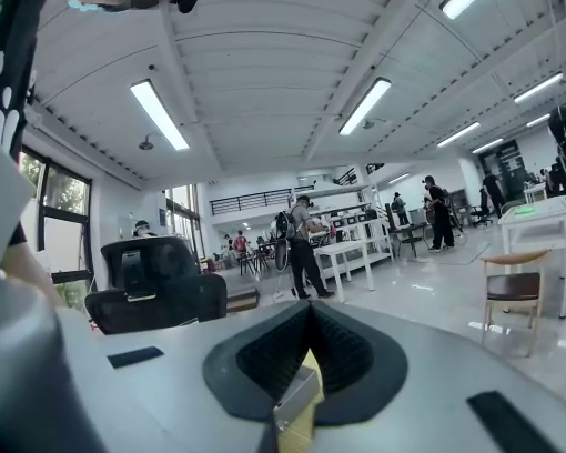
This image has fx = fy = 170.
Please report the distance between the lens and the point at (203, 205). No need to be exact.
Maybe 428 cm.
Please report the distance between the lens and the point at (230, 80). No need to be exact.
Maybe 160 cm.
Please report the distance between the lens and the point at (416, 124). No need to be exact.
Maybe 267 cm.
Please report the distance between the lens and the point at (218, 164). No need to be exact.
Maybe 321 cm.
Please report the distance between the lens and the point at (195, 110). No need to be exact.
Maybe 180 cm.
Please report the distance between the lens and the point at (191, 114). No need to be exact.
Maybe 179 cm.
